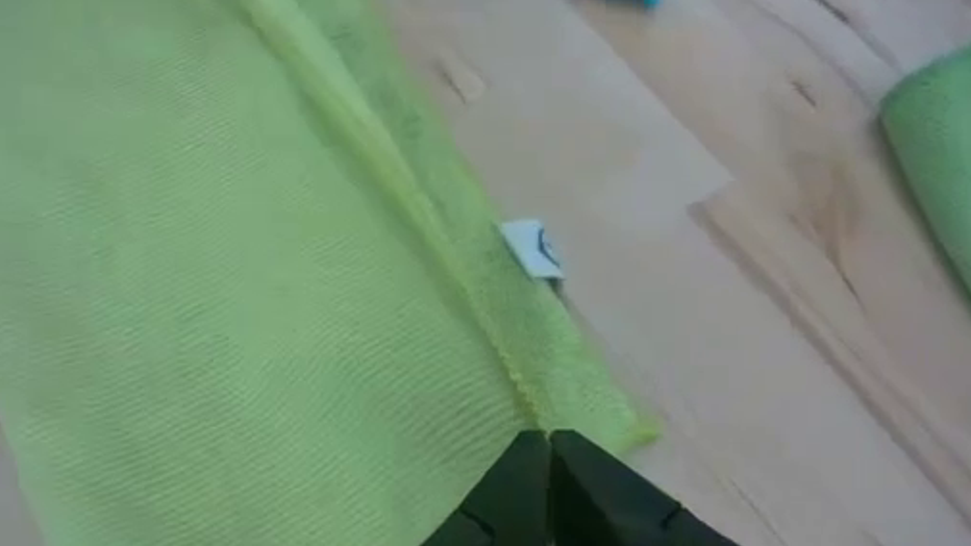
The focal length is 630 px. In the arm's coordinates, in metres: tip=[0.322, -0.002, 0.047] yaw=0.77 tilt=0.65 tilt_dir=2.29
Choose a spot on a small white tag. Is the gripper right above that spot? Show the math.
Small white tag: pixel (535, 247)
Spot straight below the gripper: (516, 480)
Offset right in the picture ≈ 0.006 m
Offset up in the picture ≈ 0.069 m
Picture right, in the arm's axes = (cos(yaw), sin(yaw)) = (cos(0.77), sin(0.77)) = (0.718, 0.696)
Picture up, in the arm's axes = (-sin(yaw), cos(yaw)) = (-0.696, 0.718)
Move = offset right * picture right + offset up * picture up = 0.006 * (0.718, 0.696) + 0.069 * (-0.696, 0.718) = (-0.044, 0.054) m
Target = tip + move = (0.322, -0.002) + (-0.044, 0.054) = (0.278, 0.052) m
Distance to move = sqrt((-0.044)^2 + 0.054^2) = 0.070 m
Lined up (within 0.02 m)? 0.070 >= 0.02, so no
